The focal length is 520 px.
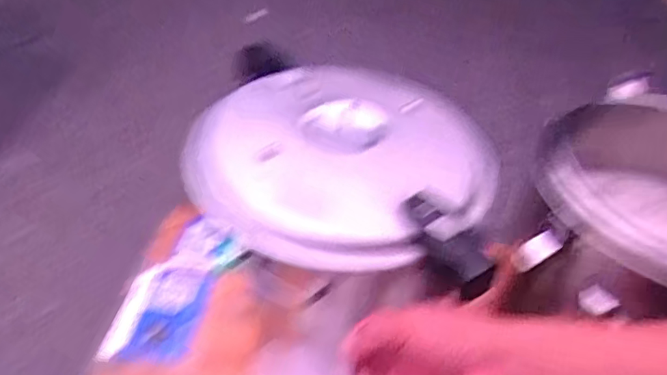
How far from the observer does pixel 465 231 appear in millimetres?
500

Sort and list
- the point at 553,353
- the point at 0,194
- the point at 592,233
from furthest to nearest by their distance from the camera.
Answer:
the point at 0,194, the point at 592,233, the point at 553,353

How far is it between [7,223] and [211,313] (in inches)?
49.49

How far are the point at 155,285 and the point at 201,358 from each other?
0.173m

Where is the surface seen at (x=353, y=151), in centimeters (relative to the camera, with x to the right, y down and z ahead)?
(2.2, -4.0, 57.9)

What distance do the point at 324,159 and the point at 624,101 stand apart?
1.453ft

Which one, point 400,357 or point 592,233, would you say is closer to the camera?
point 400,357

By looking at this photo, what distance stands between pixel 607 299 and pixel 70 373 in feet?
5.857

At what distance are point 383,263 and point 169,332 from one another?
44.8cm

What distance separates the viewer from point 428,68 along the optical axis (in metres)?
0.750

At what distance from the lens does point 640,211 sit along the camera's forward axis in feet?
2.341

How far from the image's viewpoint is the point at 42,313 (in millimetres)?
1764

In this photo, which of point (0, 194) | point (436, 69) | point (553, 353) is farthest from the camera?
point (0, 194)

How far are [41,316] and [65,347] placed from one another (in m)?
0.134

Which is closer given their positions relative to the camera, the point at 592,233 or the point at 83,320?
the point at 592,233

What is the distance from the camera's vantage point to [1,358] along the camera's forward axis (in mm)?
1734

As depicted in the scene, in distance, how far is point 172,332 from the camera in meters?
0.800

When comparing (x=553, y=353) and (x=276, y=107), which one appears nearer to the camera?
(x=553, y=353)

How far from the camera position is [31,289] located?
175.2 cm

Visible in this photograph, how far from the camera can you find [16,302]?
5.733 ft

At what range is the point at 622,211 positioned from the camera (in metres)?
0.714

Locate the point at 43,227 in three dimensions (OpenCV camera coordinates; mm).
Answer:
(-964, 133, 1741)

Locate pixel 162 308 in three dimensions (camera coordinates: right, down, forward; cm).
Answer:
(-27.4, 19.3, 83.7)
